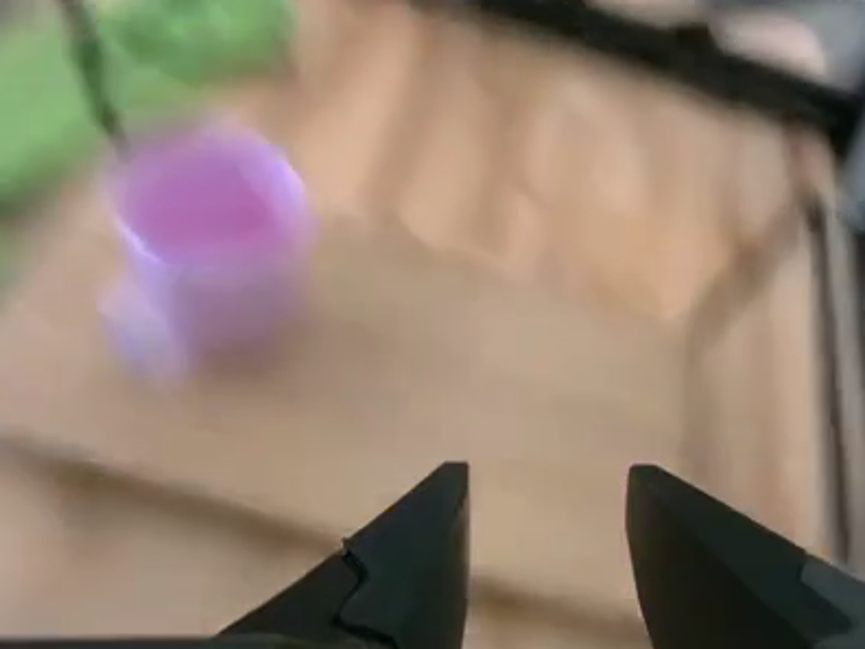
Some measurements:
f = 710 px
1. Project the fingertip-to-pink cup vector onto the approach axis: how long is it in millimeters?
approximately 288 millimeters
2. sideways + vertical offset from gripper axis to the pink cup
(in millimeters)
159 millimeters left; 7 millimeters up
